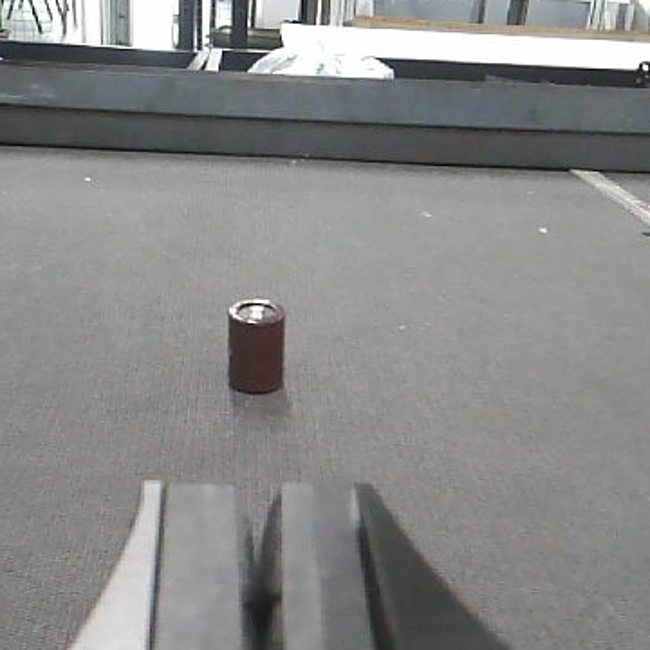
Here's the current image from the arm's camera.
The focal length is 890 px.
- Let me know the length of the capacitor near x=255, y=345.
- 5.1 centimeters
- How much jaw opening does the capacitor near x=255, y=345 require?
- 2.8 centimeters
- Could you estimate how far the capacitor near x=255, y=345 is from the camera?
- 44.7 centimeters
